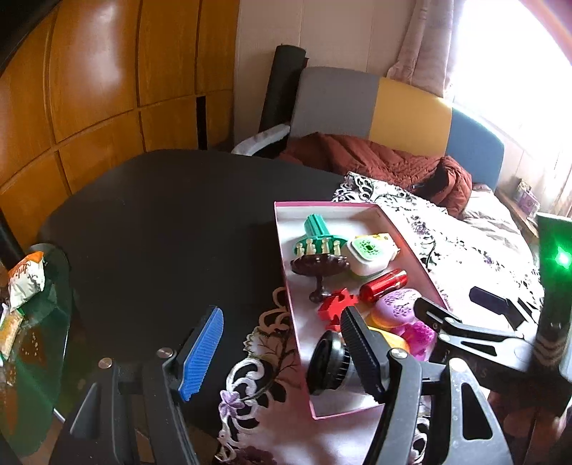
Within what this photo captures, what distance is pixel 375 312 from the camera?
217 millimetres

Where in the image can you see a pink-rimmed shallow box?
(286, 258)

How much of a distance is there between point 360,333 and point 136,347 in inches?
8.94

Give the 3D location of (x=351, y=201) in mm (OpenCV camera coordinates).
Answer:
(143, -98, 424)

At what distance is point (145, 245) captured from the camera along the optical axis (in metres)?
0.299

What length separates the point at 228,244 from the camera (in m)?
0.311

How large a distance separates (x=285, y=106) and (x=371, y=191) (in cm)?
83.8

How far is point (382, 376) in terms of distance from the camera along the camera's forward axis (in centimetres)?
6.3

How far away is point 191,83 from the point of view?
809 mm

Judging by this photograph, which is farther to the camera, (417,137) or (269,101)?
(269,101)

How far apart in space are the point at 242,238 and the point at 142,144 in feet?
2.605

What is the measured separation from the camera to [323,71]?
0.794 meters

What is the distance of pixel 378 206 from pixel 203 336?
36.3cm

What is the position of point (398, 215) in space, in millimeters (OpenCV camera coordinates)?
(243, -70, 405)

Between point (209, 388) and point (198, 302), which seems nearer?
point (209, 388)

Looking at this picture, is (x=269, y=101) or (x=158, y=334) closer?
(x=158, y=334)

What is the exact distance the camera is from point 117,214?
14.05 inches

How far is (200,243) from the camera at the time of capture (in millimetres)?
310

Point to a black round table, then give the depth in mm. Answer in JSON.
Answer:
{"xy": [161, 233], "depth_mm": 322}
